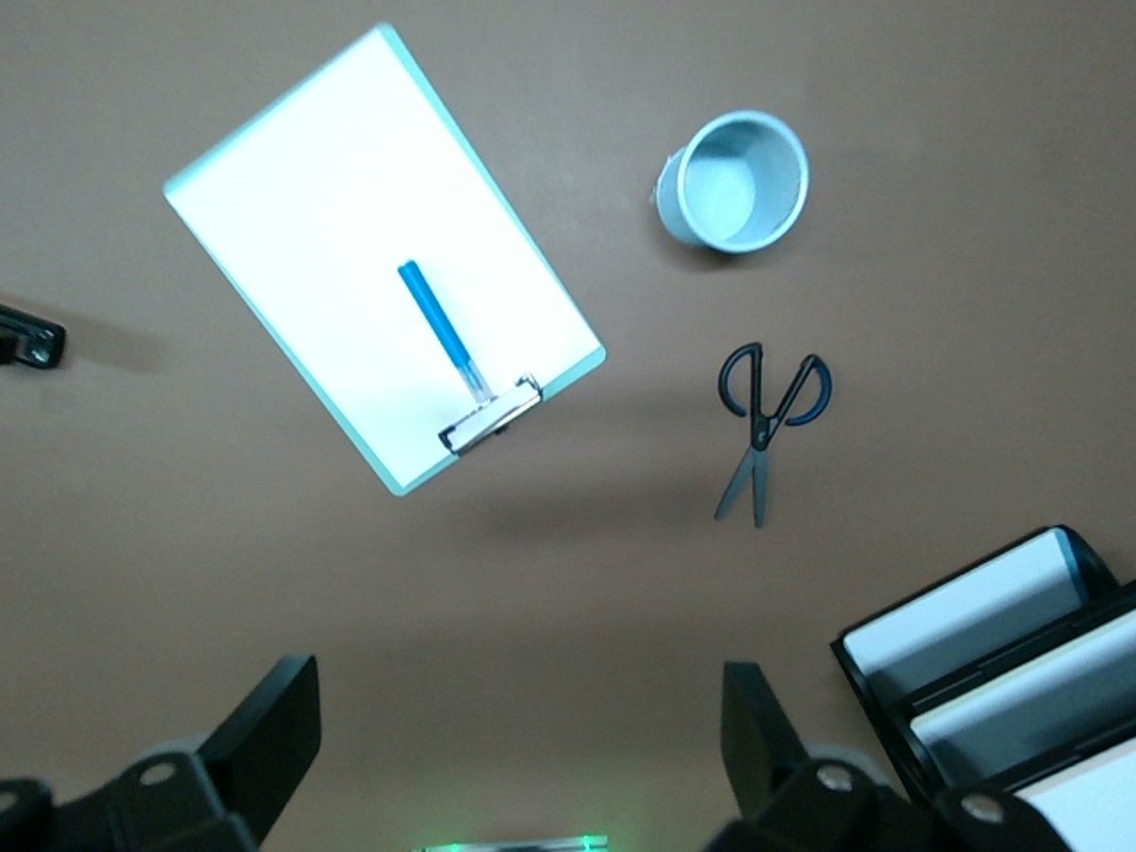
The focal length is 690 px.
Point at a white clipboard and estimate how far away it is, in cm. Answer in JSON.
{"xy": [320, 196], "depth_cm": 54.4}
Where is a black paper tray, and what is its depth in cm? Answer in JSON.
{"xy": [993, 675], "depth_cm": 53.4}
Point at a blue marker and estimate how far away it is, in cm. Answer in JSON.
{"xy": [435, 329], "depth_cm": 55.6}
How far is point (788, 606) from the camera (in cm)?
63.9
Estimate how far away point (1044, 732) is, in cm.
53.5
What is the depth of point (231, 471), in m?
0.591
